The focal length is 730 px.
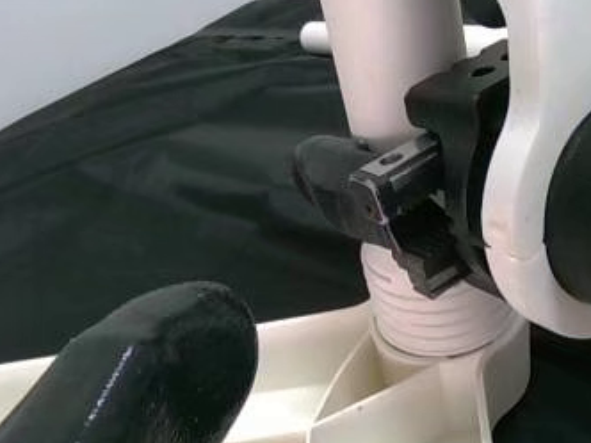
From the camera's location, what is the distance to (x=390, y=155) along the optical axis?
6.88 inches

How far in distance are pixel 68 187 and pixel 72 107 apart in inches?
5.50

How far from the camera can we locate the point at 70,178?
1.457 ft

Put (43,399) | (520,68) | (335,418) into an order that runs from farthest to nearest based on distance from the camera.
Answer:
(335,418), (520,68), (43,399)

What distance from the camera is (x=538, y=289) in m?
0.15

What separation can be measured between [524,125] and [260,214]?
222 mm

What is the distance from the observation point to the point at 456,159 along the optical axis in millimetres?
162

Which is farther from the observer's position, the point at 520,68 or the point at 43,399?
the point at 520,68

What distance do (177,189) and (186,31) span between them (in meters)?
0.29

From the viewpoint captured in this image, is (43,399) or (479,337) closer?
(43,399)

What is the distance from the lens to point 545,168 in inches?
5.55

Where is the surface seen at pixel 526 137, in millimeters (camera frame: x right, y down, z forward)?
(47, -17, 140)

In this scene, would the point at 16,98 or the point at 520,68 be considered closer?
the point at 520,68

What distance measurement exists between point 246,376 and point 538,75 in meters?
0.08

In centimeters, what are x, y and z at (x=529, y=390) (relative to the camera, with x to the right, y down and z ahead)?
(7.8, 5.7, 22.4)

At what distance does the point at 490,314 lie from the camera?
20.5 cm

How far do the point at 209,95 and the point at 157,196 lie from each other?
0.15m

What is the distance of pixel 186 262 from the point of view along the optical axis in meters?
0.33

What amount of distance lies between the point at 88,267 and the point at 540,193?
258mm

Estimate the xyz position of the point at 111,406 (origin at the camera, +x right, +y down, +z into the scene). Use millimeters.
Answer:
(-17, 17, 67)

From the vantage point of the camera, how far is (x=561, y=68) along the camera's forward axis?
5.34 inches

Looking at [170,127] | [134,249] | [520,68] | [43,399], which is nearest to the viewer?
[43,399]

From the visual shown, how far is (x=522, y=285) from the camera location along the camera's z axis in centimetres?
15.3
